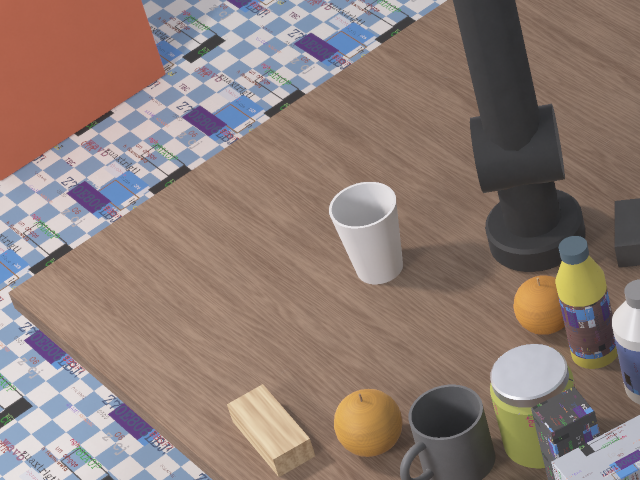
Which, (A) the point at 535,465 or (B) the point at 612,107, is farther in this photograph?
(B) the point at 612,107

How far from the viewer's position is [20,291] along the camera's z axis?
3165 mm

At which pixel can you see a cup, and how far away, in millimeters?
(369, 230), 2970 millimeters

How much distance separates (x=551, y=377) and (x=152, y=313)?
56.6 cm

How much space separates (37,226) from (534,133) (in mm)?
1490

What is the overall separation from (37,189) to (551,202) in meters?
1.50

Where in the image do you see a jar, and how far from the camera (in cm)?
[523, 390], 271.5 cm

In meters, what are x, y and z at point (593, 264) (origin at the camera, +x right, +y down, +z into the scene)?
(0.285, 0.026, 2.796)

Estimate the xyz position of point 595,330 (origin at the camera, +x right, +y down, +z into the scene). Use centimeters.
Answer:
(29.1, 9.6, 283.0)

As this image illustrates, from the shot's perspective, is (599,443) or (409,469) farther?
(409,469)

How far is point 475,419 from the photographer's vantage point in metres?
2.81

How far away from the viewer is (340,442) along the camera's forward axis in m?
2.83

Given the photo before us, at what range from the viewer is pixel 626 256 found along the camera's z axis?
2.96 meters

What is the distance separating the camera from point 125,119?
172.32 inches

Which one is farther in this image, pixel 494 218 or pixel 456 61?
pixel 456 61

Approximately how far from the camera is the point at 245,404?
9.522 ft

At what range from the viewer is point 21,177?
432.4 cm

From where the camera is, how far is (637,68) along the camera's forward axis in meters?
3.22

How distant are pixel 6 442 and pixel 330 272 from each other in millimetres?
966
